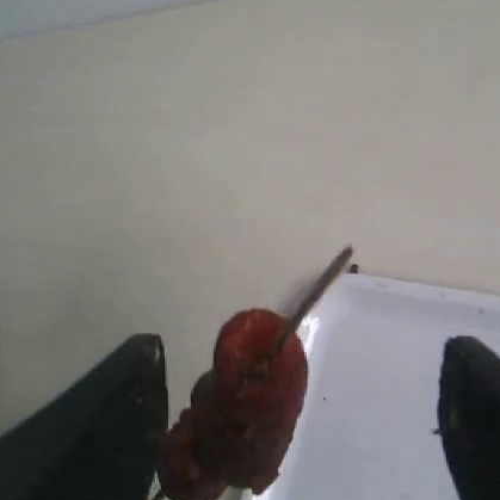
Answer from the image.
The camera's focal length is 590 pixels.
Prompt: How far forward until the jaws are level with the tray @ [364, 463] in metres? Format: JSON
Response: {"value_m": 0.111}

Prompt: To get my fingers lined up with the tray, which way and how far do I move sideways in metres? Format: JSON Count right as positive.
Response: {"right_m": 0.030}

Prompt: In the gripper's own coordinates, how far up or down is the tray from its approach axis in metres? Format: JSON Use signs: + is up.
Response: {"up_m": -0.128}

